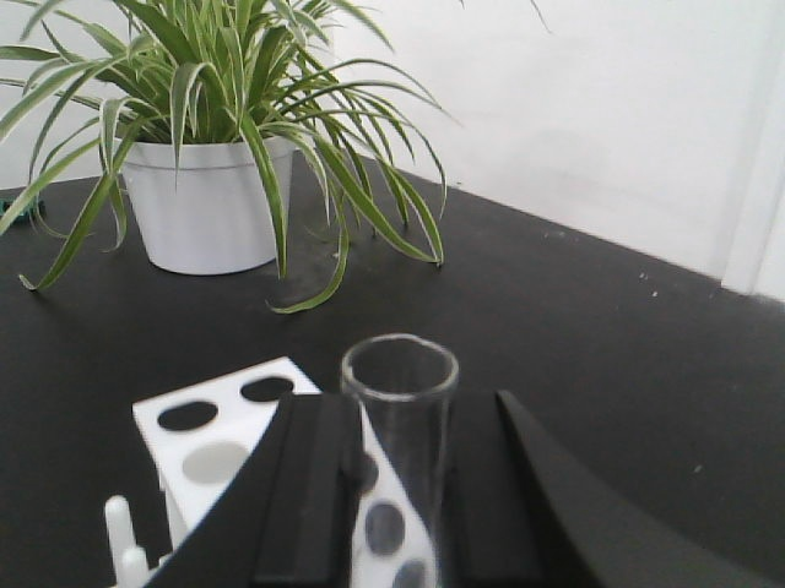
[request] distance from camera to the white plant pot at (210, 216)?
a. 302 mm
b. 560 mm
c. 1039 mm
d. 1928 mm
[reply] b
